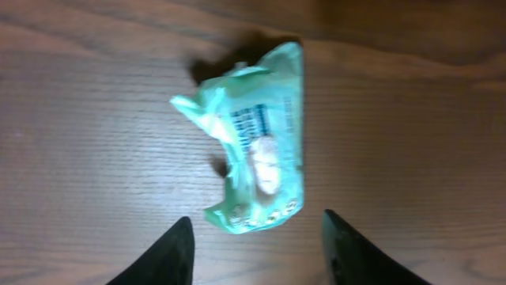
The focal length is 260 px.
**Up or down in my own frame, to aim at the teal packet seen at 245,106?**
Up

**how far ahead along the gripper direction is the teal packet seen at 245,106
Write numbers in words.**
Six centimetres

